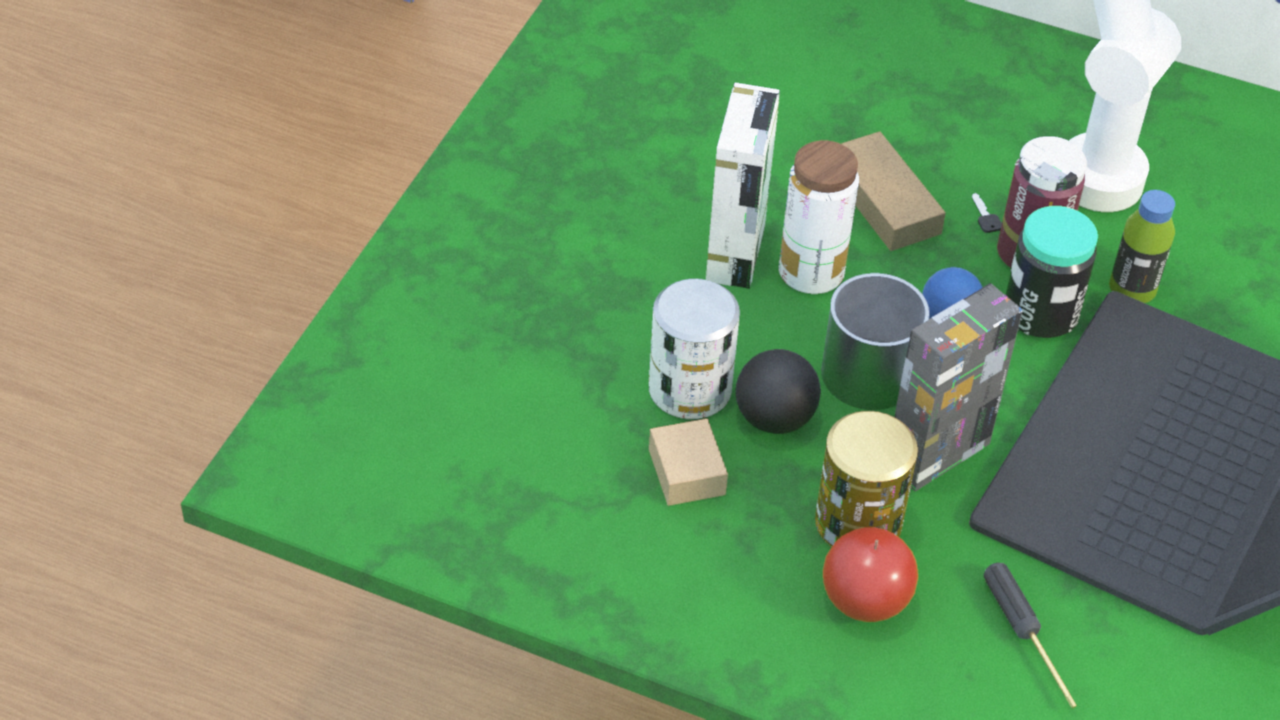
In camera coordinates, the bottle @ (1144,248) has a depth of 2.01 m.
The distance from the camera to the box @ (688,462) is 1.88 m.
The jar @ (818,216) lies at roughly 1.97 m from the camera.
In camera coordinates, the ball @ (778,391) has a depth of 1.89 m.
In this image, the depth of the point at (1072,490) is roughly 1.90 m.
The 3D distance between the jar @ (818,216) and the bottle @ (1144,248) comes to 0.30 m.
